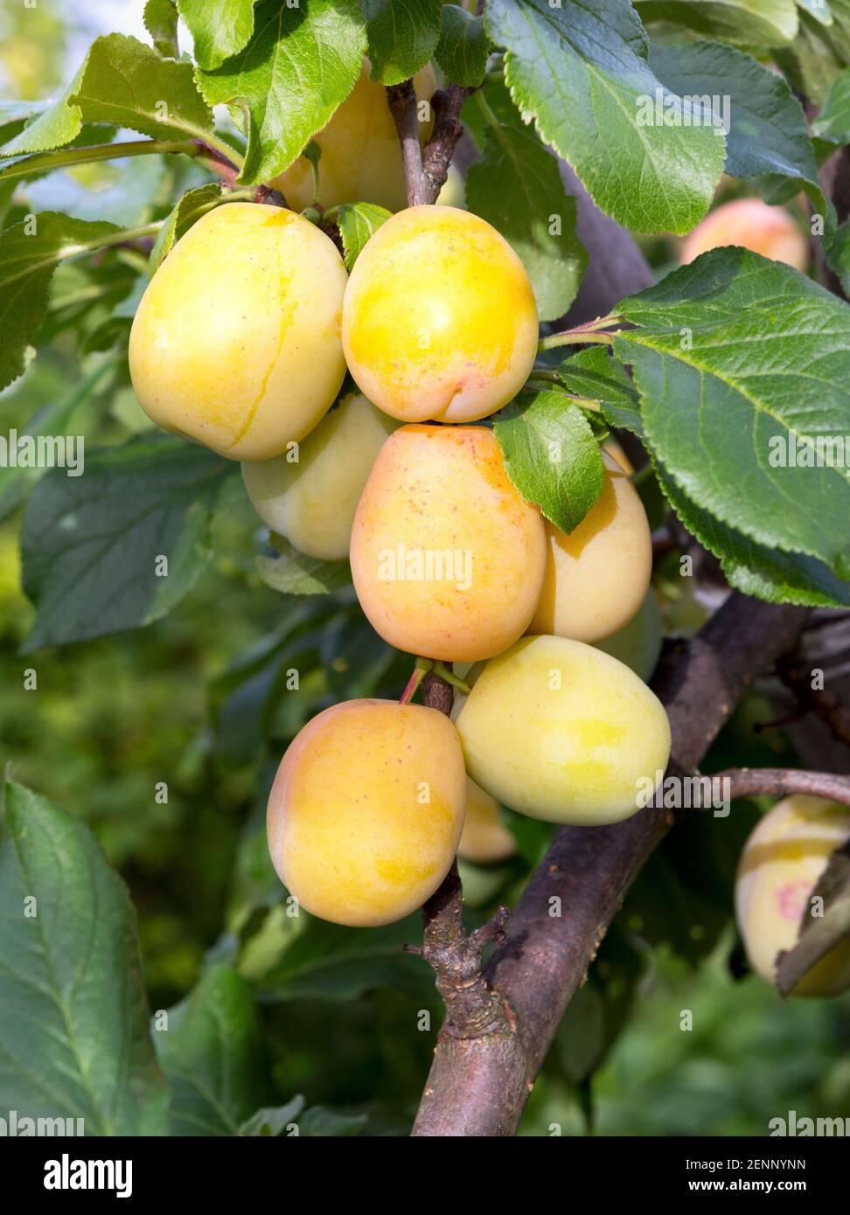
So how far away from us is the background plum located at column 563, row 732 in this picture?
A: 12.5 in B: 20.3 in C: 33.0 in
A

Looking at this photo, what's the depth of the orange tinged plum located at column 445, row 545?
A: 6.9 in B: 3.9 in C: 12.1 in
C

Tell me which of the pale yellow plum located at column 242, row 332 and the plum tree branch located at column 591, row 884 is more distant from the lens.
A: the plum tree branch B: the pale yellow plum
A

